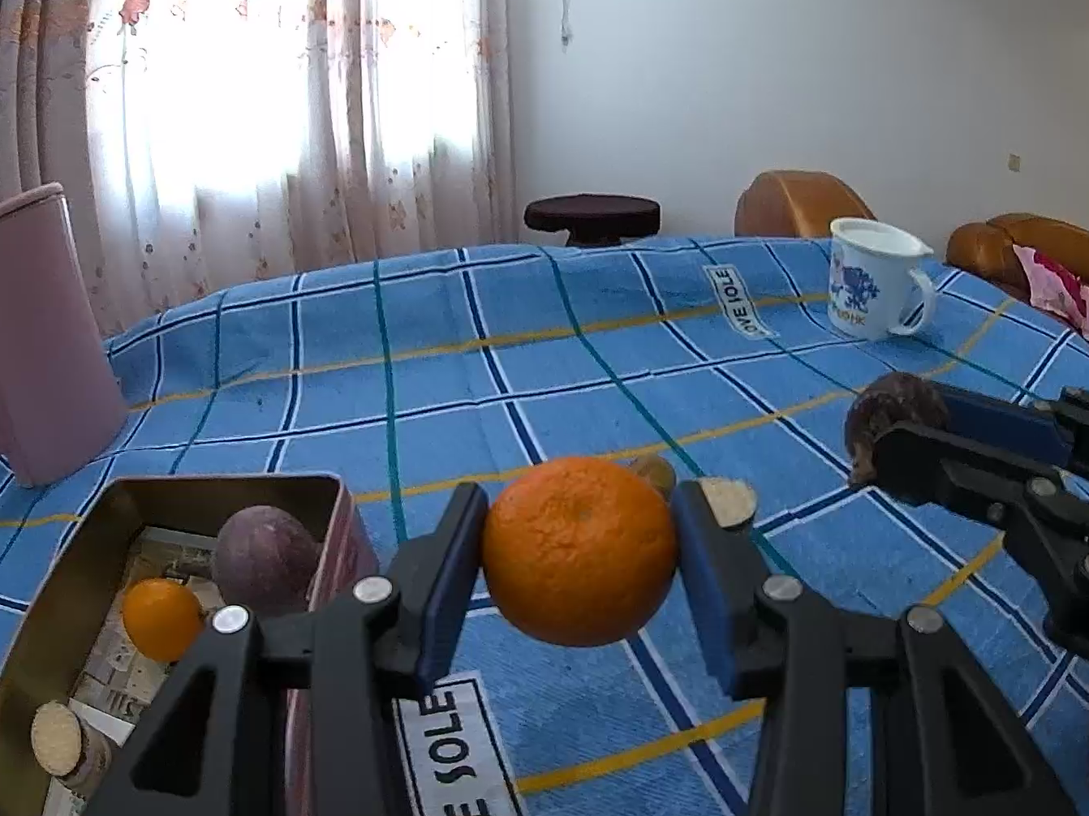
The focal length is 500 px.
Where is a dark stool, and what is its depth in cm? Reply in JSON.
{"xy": [594, 218], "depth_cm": 198.0}
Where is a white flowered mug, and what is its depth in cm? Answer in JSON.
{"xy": [874, 259], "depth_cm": 36.8}
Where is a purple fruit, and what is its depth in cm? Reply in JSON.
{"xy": [265, 556], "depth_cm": 14.5}
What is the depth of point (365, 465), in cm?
25.8
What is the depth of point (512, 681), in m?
0.15
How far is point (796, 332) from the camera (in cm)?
42.0
